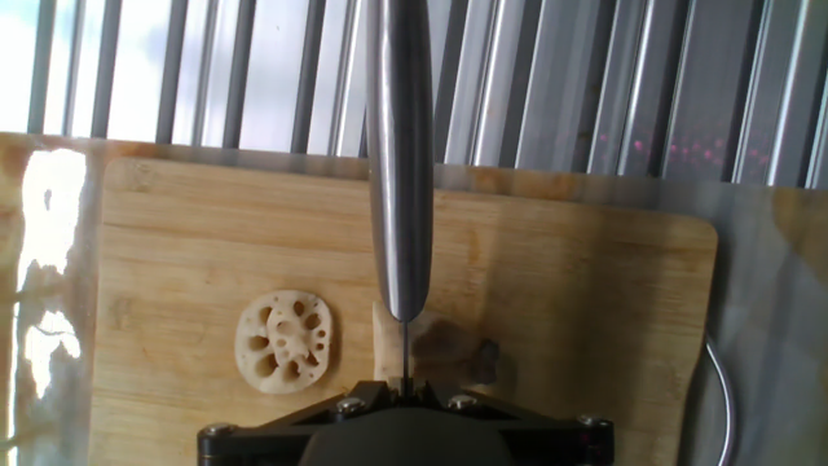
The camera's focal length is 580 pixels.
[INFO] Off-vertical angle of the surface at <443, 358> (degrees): 76
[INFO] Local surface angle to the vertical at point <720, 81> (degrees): 90
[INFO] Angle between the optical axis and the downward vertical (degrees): 6
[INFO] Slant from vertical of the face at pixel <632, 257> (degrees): 89
